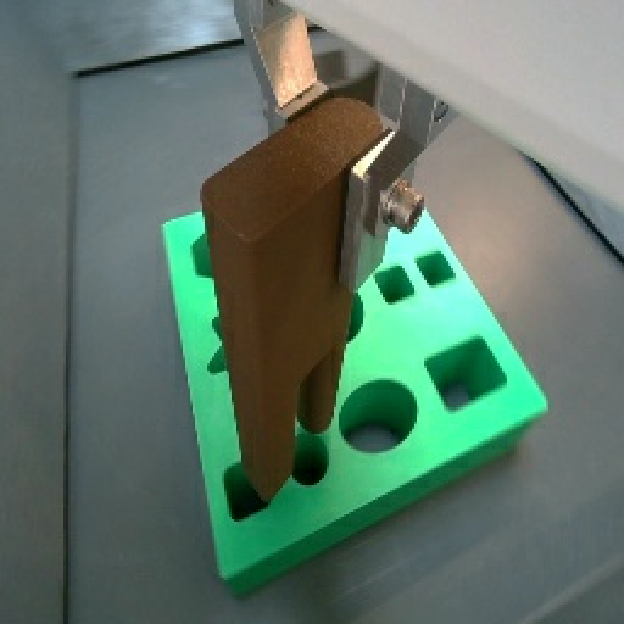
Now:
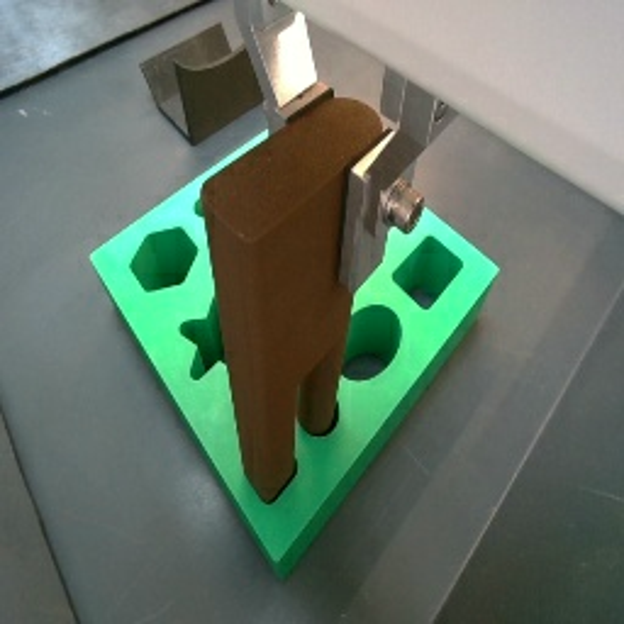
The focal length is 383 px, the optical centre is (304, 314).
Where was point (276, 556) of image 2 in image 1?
[225, 574]
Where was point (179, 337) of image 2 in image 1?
[210, 329]
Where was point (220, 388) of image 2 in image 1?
[225, 389]
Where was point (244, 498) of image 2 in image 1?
[215, 505]
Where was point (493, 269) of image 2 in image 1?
[540, 402]
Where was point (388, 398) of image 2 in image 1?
[379, 482]
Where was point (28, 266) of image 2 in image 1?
[123, 212]
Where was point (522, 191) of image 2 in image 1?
[620, 328]
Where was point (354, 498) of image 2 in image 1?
[327, 560]
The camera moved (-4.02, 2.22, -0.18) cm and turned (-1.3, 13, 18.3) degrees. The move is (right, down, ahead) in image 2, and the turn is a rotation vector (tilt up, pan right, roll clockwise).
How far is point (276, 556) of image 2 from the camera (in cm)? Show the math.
In image 1: (225, 574)
Lens distortion: small, but non-square pixels can throw off triangulation
Depth ≈ 20.4 cm
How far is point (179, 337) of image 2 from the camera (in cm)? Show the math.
In image 1: (210, 329)
Lens distortion: small
Without the rotation = (210, 329) rotated by (1.3, -13, -18.3) degrees = (122, 367)
Shift in x = 122 - 179 = -57 px
Pixels from centre = 122 - 304 = -182 px
Depth = (focal length · move right - pixels from centre · move ahead) / shift = (383 · (-4.02) - (-182) · (-0.18)) / (-57) = (-1539.66 - 32.76) / (-57) = -1572.42 / (-57) = 27.6 cm
